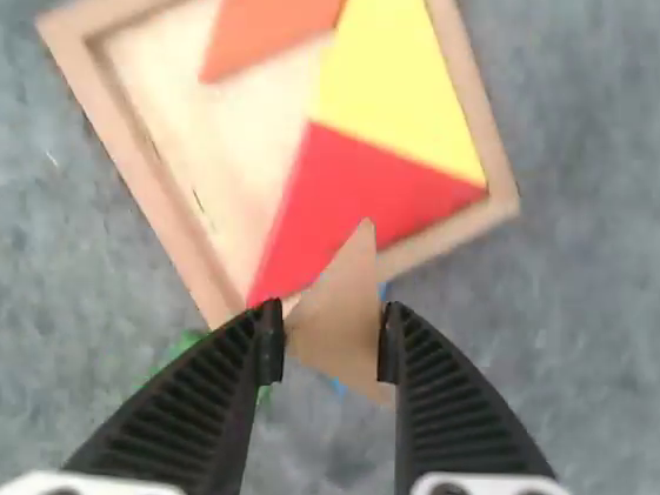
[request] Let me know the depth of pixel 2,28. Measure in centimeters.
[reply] 16.4cm.
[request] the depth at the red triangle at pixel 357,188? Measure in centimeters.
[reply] 18.5cm.
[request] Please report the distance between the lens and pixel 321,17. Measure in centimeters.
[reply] 17.1cm.
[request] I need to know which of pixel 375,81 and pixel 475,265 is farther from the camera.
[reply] Pixel 475,265.
